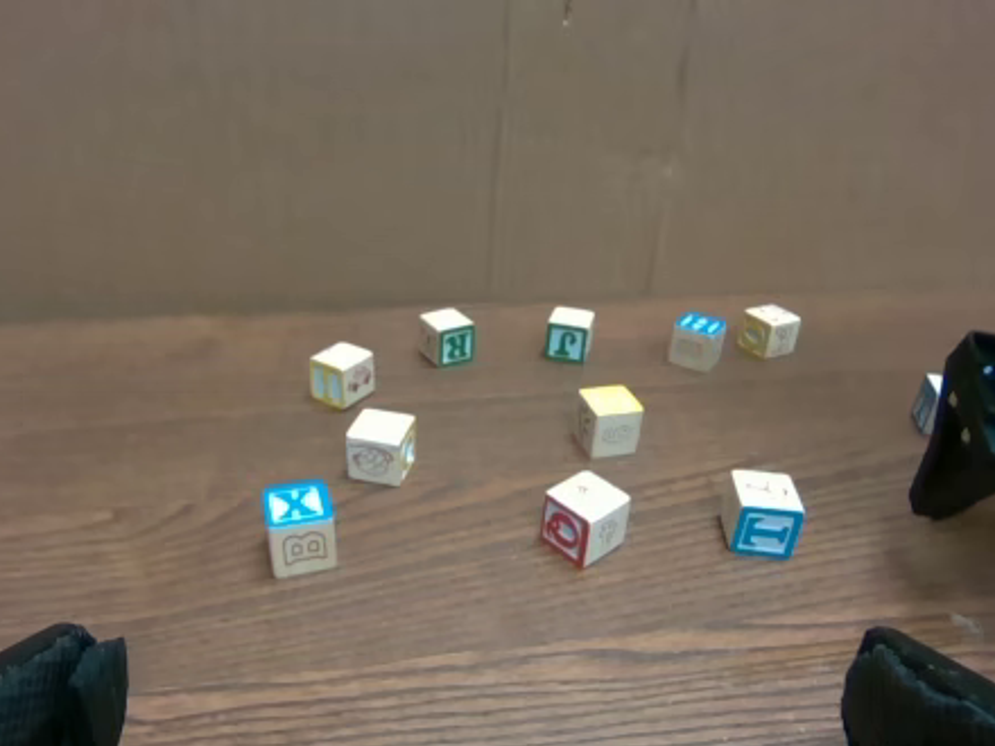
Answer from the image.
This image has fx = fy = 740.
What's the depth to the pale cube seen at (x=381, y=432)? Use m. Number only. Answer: 0.393
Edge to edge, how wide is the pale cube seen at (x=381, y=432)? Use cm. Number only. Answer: 3.6
